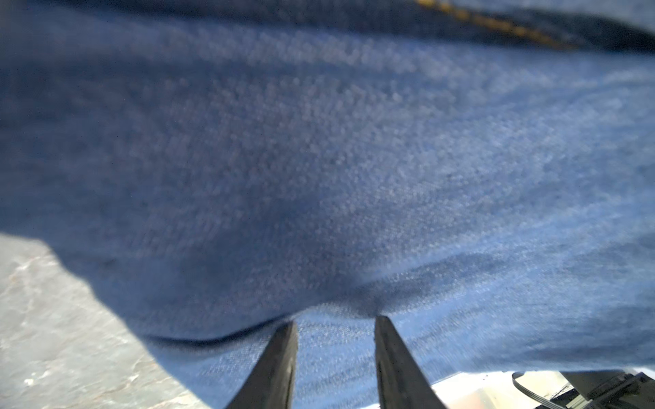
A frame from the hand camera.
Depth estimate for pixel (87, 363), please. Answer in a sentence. Seen from the camera, pixel (87, 363) lies at a depth of 12.7 centimeters.
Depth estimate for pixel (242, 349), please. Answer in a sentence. Seen from the camera, pixel (242, 349) lies at a depth of 10.5 centimeters.
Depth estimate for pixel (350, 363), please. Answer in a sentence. Seen from the camera, pixel (350, 363) lies at a depth of 13.9 centimeters.
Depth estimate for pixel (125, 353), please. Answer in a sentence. Seen from the camera, pixel (125, 353) lies at a depth of 13.1 centimeters.
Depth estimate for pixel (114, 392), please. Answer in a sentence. Seen from the camera, pixel (114, 392) lies at a depth of 14.4 centimeters.
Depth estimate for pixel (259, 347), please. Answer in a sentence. Seen from the camera, pixel (259, 347) lies at a depth of 10.8 centimeters.
